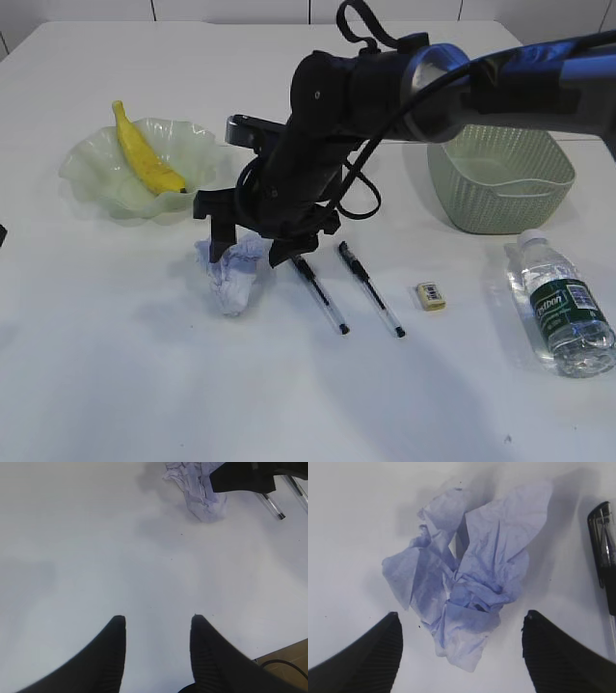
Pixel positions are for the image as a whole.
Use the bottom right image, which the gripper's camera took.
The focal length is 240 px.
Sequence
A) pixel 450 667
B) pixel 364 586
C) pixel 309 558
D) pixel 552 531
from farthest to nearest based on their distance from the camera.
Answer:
1. pixel 309 558
2. pixel 364 586
3. pixel 450 667
4. pixel 552 531

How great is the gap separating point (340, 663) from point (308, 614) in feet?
0.760

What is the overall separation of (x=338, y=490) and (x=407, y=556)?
0.143m

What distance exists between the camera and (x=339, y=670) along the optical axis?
71mm

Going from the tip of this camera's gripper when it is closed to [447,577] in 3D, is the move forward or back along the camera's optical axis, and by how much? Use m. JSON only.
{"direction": "forward", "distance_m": 0.025}

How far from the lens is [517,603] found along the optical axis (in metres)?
0.171

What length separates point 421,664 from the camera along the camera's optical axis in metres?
0.210

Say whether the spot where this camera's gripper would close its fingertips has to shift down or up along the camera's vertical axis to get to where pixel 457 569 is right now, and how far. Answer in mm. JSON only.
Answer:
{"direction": "up", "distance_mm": 25}

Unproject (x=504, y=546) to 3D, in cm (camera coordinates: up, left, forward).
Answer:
(1.3, -2.4, 13.5)

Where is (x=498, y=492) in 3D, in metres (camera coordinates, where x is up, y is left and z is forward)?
(0.054, -0.025, 0.170)

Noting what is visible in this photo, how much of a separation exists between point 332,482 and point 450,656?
0.652 feet

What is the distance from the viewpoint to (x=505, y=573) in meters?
0.131

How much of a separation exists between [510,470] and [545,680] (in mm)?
134

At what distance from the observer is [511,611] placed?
174mm

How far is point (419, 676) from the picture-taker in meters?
0.212

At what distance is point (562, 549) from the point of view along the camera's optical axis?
0.157 metres

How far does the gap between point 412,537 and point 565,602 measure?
0.423 ft

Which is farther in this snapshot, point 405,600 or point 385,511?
point 385,511

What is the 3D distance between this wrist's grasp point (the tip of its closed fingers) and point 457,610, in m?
0.015

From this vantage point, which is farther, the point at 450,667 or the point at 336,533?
the point at 336,533

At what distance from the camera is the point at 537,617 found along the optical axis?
10.6 centimetres

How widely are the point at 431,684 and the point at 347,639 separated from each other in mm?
101

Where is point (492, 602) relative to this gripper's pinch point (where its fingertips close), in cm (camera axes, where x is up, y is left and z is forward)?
(0.7, -1.7, 0.8)

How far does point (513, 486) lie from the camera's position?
16.6cm

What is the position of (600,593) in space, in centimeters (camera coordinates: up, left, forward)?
(-1.6, -8.7, 15.1)

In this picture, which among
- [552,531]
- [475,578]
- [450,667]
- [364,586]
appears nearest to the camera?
[475,578]

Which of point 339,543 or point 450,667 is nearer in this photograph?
point 450,667
